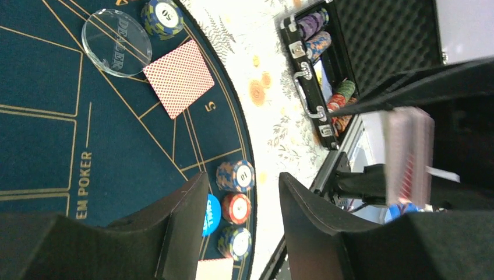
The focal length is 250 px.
[INFO] the card located at (179, 77) distance along gripper axis: 16.8 cm
[INFO] the card located at (179, 77) left-right relation to gripper: left
